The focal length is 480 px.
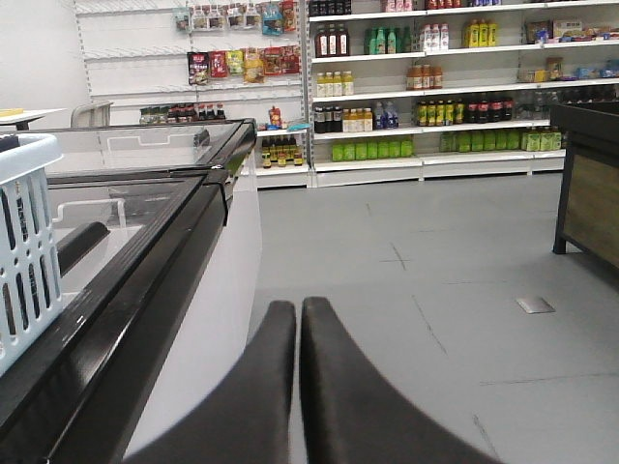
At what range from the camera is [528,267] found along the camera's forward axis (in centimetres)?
235.7

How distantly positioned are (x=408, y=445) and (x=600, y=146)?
2.38 metres

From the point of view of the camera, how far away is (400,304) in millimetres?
2077

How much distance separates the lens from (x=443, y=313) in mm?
1986

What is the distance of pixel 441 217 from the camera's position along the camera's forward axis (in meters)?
3.11

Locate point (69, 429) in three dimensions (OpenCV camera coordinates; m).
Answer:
(-0.135, 0.129, 0.284)

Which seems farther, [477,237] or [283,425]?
[477,237]

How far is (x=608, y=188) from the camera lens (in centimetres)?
204.4

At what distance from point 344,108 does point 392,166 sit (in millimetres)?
652

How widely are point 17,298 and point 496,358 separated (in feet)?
5.50

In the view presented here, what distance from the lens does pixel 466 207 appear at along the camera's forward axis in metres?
3.30

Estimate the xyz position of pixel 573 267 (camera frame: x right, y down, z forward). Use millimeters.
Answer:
(1329, 274, 2328)

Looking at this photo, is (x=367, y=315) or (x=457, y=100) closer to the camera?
(x=367, y=315)

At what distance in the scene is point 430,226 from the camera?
9.784ft

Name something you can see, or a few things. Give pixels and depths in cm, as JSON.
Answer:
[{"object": "light-blue basket", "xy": [23, 246], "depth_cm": 35.0}, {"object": "chest freezer", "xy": [144, 241], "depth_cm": 57.8}]

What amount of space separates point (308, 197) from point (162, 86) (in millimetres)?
1630

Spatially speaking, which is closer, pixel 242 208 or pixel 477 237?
pixel 242 208

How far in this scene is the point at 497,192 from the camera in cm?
356.5
